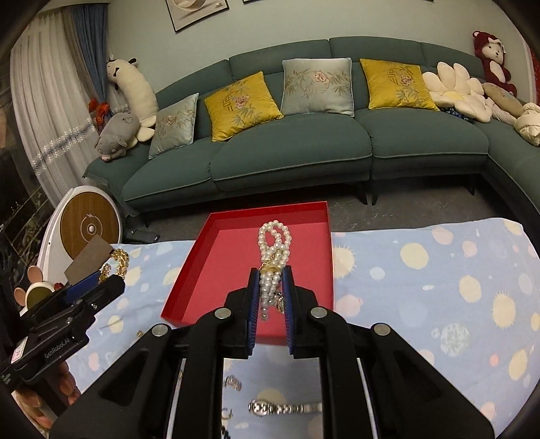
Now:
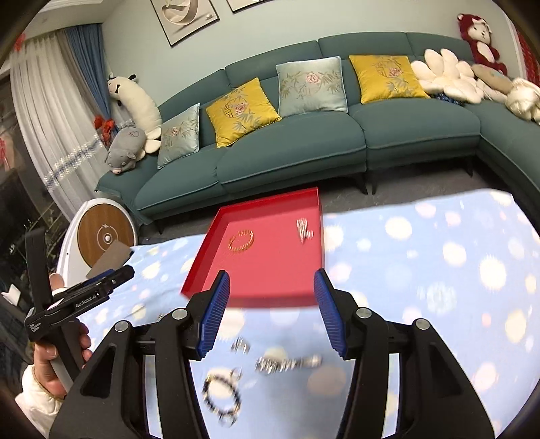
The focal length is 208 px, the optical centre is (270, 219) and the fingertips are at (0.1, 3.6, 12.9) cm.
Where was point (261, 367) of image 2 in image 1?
[255, 409]
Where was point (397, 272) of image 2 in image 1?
[413, 307]
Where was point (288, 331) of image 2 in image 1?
[287, 371]
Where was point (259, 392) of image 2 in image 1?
[253, 433]
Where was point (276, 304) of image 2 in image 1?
[273, 341]
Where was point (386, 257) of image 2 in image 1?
[401, 289]
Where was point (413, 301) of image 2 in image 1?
[427, 339]
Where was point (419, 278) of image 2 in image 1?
[434, 315]
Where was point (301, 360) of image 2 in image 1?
[301, 406]
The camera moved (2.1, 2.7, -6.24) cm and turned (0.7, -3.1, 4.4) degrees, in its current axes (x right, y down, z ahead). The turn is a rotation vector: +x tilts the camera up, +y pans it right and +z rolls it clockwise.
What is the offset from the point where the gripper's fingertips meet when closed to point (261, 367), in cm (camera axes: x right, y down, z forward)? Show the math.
In image 1: (255, 409)
Lens distortion: too large to triangulate
Estimated depth ~ 22.9 cm
Right of the camera ~ -1.2 cm
Down from the camera ~ 20.1 cm
Offset = (right, down, depth) - fingertips = (-1.2, 20.1, 22.9) - (0.1, 3.6, 12.9) = (-1.3, 16.5, 10.0) cm
Between the fingers? no
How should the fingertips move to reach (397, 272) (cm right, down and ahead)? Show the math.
In image 1: (413, 307)
Lens distortion: too large to triangulate
Estimated depth ~ 26.2 cm
Right of the camera ~ 19.1 cm
Down from the camera ~ 8.0 cm
Offset = (right, down, depth) - fingertips = (19.1, 8.0, 26.2) - (0.1, 3.6, 12.9) = (19.0, 4.4, 13.3) cm
Between the fingers? no
